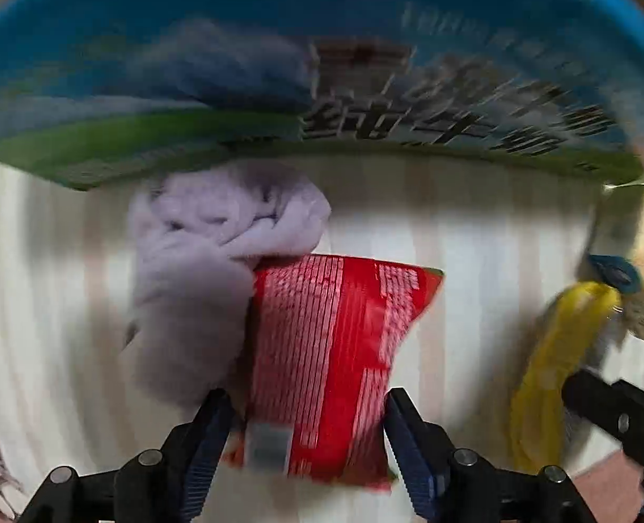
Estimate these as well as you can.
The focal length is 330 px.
Going straight from the crumpled lilac cloth at pixel (209,267) to the red snack packet at pixel (330,362) covers 5.2 cm.
Seen from the camera, the point at (582,328) lies at a depth of 12.1 cm.
The z-distance from the camera to the red snack packet at pixel (330,362) is 10.6 cm.
The point at (390,297) sits 11.0 cm from the camera.
Measured from the camera, the closer of the point at (117,247) and the crumpled lilac cloth at pixel (209,267) is the crumpled lilac cloth at pixel (209,267).
As for the point at (453,470) and the point at (377,440), the farther away is the point at (377,440).
The point at (390,297) and the point at (582,328) sit about 10.9 cm from each other.
Out of the point at (95,367) and the point at (296,355), the one further from the camera is the point at (95,367).
